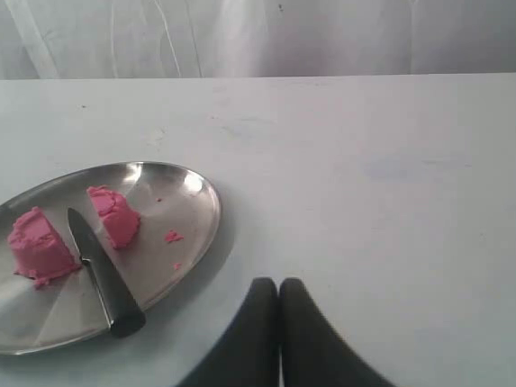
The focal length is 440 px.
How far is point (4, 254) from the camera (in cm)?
45.2
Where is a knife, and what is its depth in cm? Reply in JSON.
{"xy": [124, 316], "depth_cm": 31.2}
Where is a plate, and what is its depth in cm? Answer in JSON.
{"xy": [27, 319], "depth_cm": 37.1}
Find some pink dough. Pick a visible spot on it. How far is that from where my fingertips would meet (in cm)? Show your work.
Where the fingertips would meet: at (274, 319), depth: about 12.0 cm
Pink dough: at (121, 220), depth: about 43.5 cm
Forward = object depth - fingertip depth = 43.5 - 12.0 = 31.5 cm
Right of the fingertips: about -14.6 cm
Down from the fingertips: about -0.8 cm
Straight-line distance = sqrt(forward^2 + right^2 + down^2) = sqrt(31.5^2 + (-14.6)^2 + (-0.8)^2) = 34.7 cm
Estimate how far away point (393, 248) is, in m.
0.389
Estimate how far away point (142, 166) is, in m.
0.537
